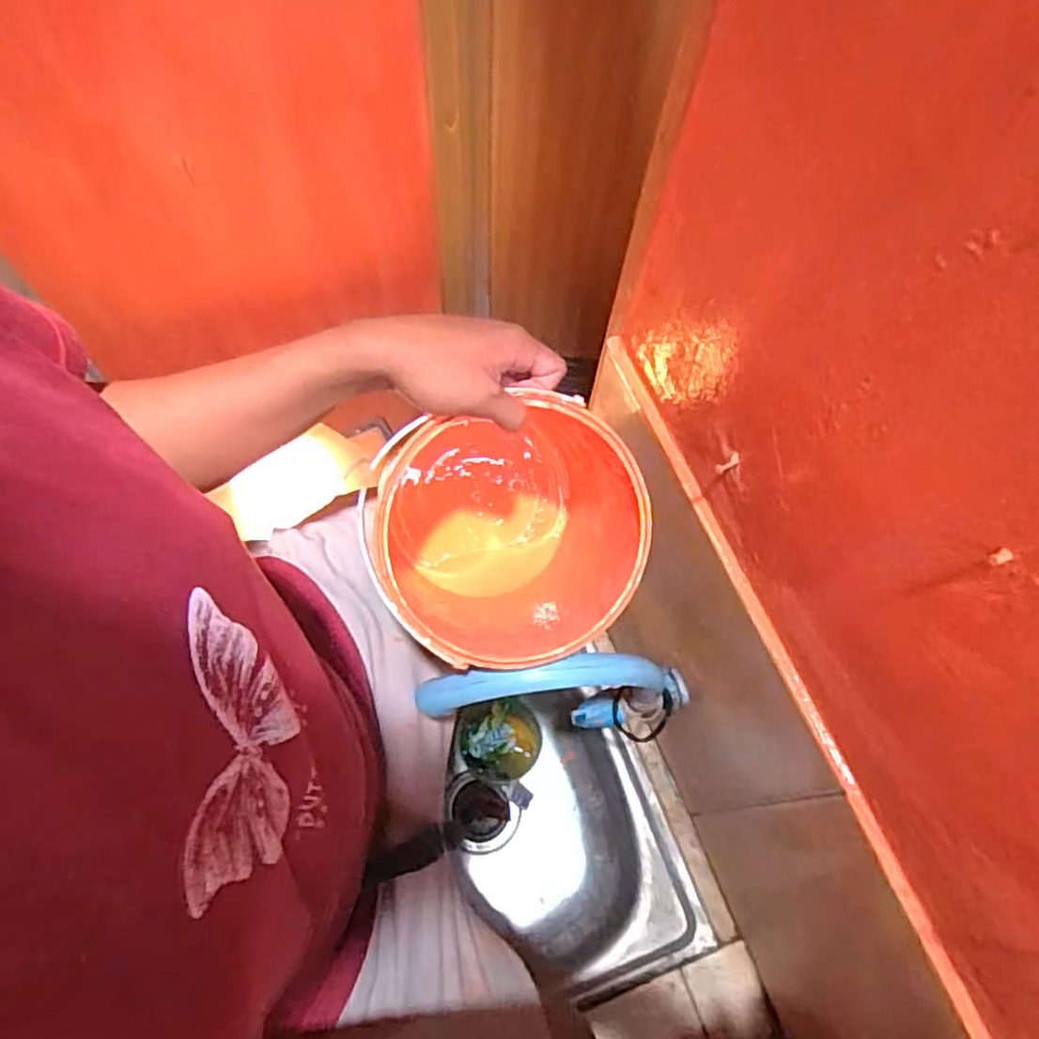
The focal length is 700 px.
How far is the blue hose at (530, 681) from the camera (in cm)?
51.7
